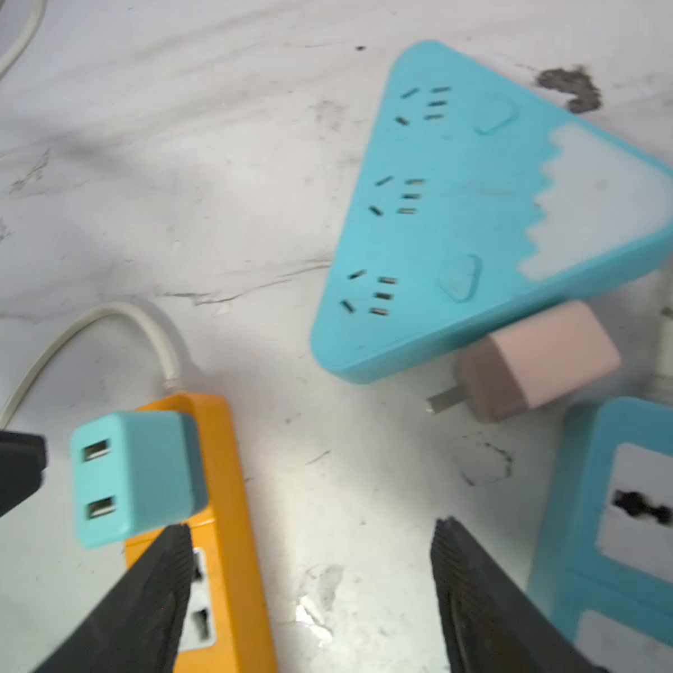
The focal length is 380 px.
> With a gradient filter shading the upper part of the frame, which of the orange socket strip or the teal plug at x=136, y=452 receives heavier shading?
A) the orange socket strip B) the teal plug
B
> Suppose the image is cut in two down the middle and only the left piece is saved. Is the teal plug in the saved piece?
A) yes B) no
A
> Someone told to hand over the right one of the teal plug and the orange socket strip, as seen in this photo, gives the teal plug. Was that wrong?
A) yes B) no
A
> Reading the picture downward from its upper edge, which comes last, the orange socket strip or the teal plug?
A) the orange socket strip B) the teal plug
A
